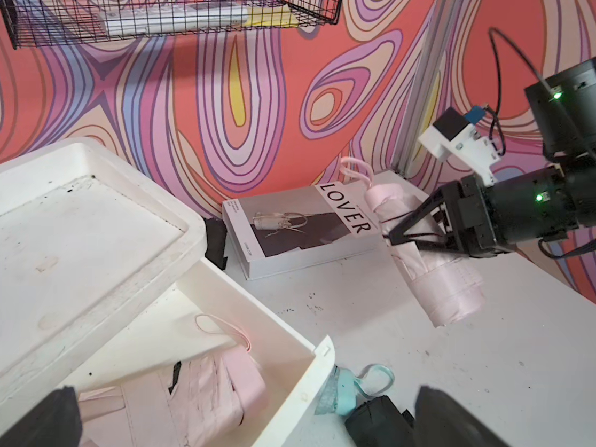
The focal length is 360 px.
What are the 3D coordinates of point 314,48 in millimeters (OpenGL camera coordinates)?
(27, 311, -680)

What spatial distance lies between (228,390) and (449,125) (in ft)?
1.100

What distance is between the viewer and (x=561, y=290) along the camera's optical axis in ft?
2.238

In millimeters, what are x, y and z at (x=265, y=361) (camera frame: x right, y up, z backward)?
(-29, -109, -306)

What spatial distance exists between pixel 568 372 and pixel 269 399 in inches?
18.71

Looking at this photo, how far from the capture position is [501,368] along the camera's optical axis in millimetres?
551

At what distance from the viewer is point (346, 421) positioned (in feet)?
1.478

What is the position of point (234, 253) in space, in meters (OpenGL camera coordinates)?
(-0.122, -0.052, -0.655)

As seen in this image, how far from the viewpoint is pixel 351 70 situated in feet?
2.465

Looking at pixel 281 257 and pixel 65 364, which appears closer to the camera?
pixel 65 364

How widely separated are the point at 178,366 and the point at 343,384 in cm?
24.8

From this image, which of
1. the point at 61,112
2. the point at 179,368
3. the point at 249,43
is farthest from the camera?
the point at 249,43

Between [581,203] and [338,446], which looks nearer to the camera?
[581,203]

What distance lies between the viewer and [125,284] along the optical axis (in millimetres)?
255

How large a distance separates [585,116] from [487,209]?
0.097m

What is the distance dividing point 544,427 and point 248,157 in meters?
0.579

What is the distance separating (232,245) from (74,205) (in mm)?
362

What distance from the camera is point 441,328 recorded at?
588 millimetres

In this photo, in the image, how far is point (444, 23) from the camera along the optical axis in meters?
0.787

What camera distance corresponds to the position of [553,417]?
50.7 cm

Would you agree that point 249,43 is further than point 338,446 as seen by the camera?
Yes

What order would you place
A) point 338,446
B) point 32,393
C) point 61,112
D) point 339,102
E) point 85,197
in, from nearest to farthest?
point 32,393
point 85,197
point 338,446
point 61,112
point 339,102

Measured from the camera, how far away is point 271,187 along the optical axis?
2.611ft
